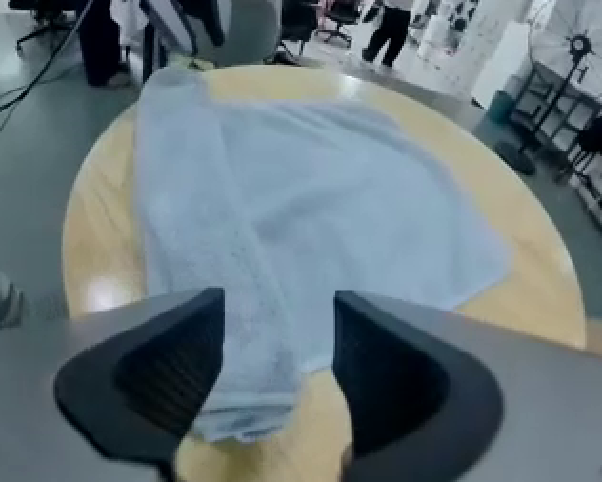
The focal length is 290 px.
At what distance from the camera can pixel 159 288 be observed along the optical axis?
189 millimetres

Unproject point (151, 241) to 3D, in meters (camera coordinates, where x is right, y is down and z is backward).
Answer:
(-0.112, 0.004, -0.205)

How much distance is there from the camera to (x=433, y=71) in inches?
145.66

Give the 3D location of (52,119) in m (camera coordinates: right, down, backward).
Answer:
(-1.440, -0.603, -1.209)

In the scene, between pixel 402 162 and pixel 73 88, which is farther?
pixel 73 88

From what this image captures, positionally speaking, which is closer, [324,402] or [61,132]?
[324,402]

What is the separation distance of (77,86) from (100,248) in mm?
2045

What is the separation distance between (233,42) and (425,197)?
834 mm

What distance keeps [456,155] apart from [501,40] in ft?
10.95

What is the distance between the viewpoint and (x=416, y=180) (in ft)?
1.10

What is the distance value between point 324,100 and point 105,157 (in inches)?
12.19

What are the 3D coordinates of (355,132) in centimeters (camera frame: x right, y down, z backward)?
(7.5, -14.3, -36.4)

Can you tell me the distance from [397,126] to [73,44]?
2789 millimetres

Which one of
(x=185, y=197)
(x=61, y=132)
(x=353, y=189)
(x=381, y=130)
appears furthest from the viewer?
(x=61, y=132)

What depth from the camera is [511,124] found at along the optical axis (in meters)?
2.57

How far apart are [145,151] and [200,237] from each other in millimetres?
114

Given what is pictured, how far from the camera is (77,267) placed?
17.5 cm

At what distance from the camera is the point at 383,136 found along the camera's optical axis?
371 millimetres

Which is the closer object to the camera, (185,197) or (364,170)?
(185,197)

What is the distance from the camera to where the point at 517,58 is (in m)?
2.11

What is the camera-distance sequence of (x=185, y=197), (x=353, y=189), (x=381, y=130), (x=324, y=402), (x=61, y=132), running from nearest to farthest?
(x=324, y=402) → (x=185, y=197) → (x=353, y=189) → (x=381, y=130) → (x=61, y=132)

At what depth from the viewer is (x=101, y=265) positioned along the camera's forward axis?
18.2 cm

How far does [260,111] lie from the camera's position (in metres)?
0.33
